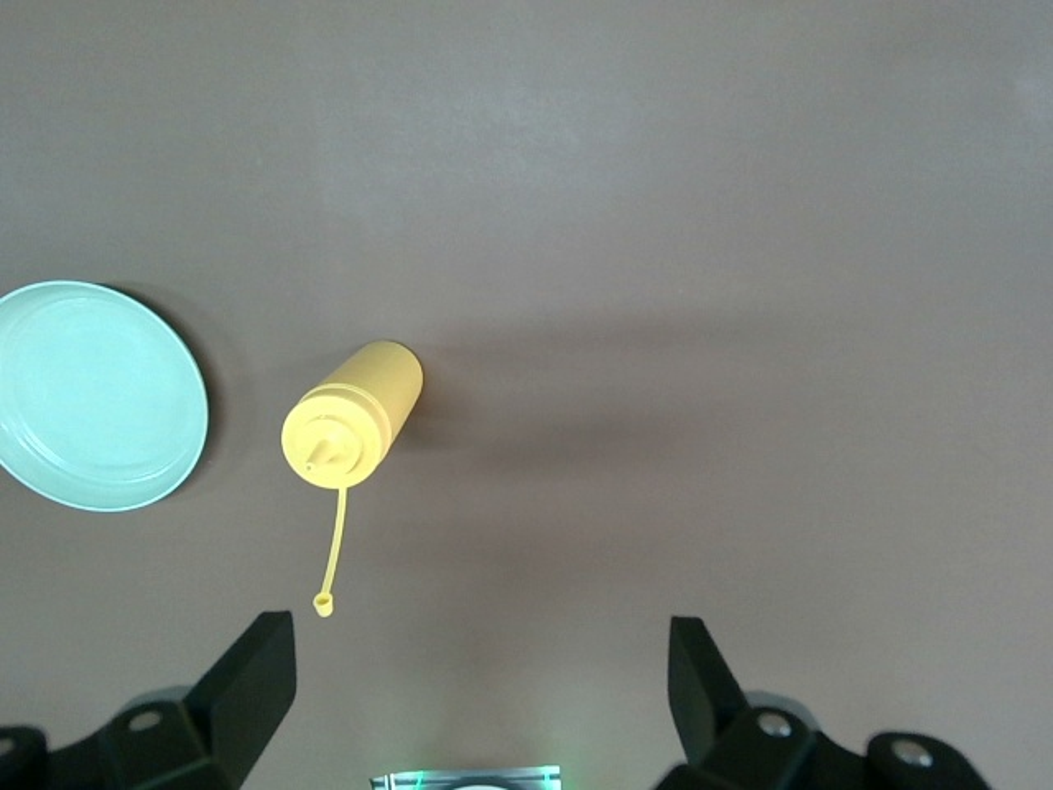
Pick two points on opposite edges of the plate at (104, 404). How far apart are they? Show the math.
Real span: about 19.7 cm
Opposite edges: (104, 287), (104, 511)
Span in pixels = 511 - 287 = 224 px
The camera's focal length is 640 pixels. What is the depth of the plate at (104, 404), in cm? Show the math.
Depth = focal length * real span / span in pixels = 640 * 19.7 / 224 = 56.3 cm
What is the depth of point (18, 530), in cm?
58.4
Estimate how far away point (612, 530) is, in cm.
58.7
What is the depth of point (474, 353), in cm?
54.0
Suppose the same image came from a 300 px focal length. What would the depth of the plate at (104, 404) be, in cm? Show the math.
Depth = focal length * real span / span in pixels = 300 * 19.7 / 224 = 26.4 cm
